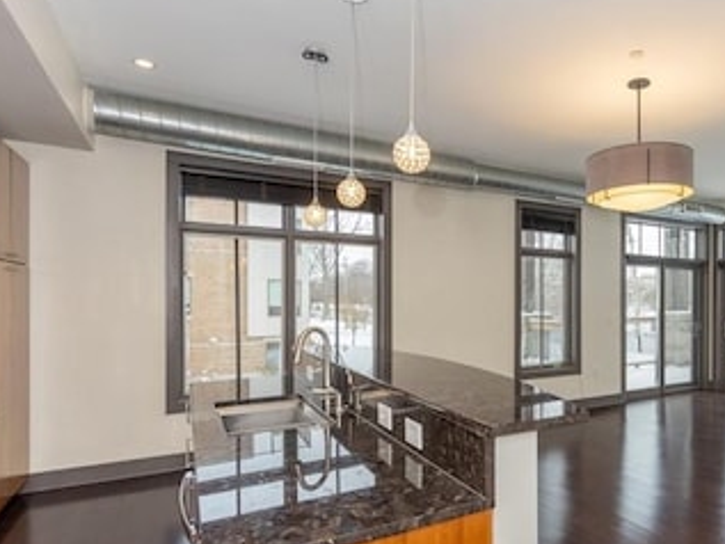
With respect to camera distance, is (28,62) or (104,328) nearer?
(28,62)

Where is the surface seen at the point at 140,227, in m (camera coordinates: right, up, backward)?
(-1.61, 0.32, -4.88)

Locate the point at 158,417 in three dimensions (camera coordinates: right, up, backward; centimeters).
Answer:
(-152, -119, -486)

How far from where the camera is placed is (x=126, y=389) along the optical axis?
4787mm

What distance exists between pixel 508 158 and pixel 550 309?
201 centimetres

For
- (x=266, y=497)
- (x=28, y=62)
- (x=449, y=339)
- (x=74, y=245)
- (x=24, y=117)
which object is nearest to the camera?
(x=266, y=497)

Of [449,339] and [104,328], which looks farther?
[449,339]

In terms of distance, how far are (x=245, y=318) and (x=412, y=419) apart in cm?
349

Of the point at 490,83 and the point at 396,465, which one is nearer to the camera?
the point at 396,465

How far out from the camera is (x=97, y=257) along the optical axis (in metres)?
4.76

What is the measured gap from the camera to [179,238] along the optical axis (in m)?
4.97

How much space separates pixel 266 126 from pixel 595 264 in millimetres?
4275

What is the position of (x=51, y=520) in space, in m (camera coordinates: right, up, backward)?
(-1.88, -1.61, -4.01)

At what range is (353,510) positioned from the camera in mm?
1394

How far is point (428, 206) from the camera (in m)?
5.75

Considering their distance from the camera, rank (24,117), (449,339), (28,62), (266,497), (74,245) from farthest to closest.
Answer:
(449,339) > (74,245) > (24,117) > (28,62) > (266,497)

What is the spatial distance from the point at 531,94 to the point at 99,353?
12.4ft

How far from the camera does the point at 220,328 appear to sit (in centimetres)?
511

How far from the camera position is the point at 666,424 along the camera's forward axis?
530cm

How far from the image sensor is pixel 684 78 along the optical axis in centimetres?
324

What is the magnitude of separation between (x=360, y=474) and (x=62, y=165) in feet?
12.9

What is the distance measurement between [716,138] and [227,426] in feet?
15.0

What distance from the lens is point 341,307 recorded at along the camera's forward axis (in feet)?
17.9
